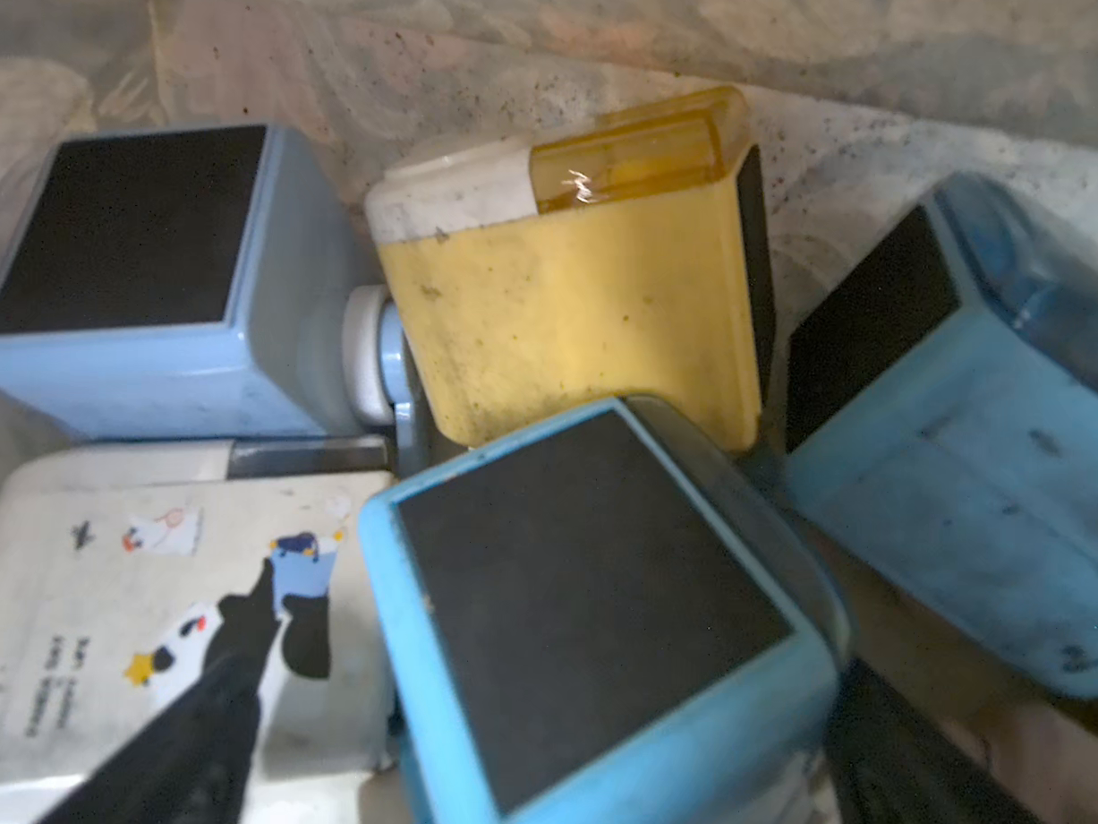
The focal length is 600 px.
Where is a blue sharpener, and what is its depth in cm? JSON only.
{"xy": [668, 708], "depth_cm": 6.9}
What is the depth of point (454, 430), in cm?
12.6
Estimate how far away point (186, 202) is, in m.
0.109
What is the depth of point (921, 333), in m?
0.097
